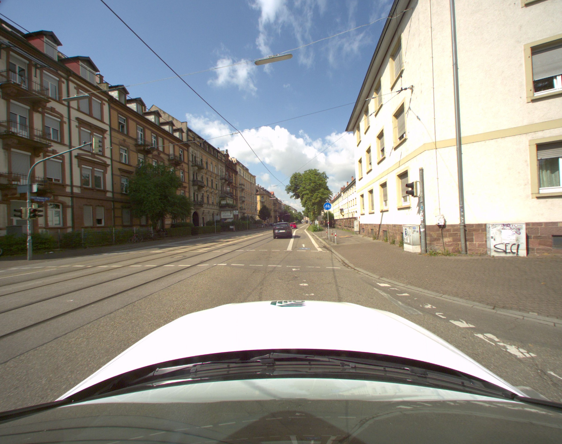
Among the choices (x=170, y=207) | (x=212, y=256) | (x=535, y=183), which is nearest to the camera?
(x=535, y=183)

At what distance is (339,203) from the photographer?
7717 centimetres

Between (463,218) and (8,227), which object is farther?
(8,227)

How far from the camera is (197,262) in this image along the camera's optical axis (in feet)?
28.3

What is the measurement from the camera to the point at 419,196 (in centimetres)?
843

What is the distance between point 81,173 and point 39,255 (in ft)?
32.5

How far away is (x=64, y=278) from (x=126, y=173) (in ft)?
75.8

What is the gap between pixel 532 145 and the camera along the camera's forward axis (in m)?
6.62

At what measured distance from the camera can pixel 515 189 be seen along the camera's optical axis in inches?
269

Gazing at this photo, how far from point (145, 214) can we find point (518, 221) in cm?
2758

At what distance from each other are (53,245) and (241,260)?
51.6 feet

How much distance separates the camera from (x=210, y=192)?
4631 cm

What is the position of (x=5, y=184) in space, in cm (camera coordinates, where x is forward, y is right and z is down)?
(1510, -2010, -260)

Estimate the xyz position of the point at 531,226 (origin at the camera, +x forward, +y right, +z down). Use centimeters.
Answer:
(665, 779, 18)

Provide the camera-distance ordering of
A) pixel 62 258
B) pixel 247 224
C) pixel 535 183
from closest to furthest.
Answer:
pixel 535 183 < pixel 62 258 < pixel 247 224

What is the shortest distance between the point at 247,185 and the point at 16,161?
192ft

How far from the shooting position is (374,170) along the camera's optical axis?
14.1 m

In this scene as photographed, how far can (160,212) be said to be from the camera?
24.7 meters

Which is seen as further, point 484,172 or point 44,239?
point 44,239

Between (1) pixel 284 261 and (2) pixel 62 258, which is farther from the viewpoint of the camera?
(2) pixel 62 258

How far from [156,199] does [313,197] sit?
23002 mm

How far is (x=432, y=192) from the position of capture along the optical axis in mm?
7830

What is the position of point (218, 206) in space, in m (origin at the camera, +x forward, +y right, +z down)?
(49.69, -15.67, -3.35)
